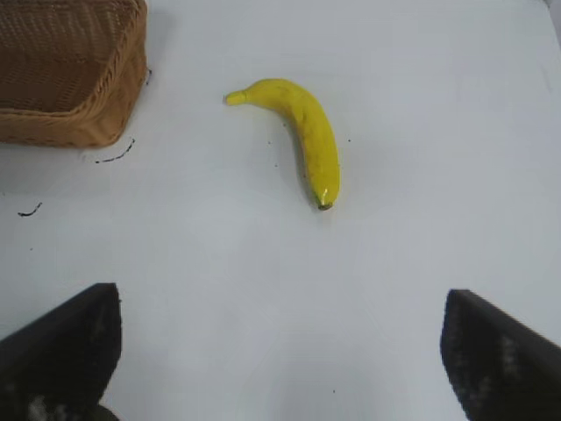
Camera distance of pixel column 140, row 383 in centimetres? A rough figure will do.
36cm

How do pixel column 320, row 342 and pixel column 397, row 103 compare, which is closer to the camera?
pixel column 320, row 342

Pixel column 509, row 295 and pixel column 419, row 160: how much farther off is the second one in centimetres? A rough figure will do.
8cm

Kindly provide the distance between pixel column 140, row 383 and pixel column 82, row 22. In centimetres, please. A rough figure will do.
40cm

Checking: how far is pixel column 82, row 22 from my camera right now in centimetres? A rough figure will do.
52cm

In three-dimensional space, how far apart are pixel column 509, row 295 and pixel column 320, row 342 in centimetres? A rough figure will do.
17cm

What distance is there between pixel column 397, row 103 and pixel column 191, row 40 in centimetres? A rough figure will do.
28cm

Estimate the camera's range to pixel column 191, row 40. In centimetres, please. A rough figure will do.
59cm

